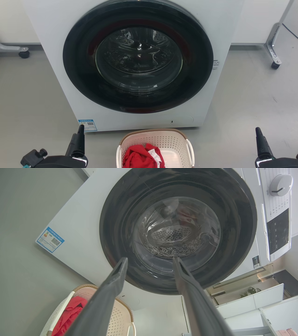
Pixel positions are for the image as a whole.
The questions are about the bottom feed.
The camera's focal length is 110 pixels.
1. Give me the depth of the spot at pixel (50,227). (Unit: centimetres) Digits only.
36
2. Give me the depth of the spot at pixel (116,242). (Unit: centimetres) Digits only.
36
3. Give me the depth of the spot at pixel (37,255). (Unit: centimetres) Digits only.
40
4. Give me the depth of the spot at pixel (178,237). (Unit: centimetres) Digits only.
41
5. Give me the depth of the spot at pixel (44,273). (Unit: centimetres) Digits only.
40
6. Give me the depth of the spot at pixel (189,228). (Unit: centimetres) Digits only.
38
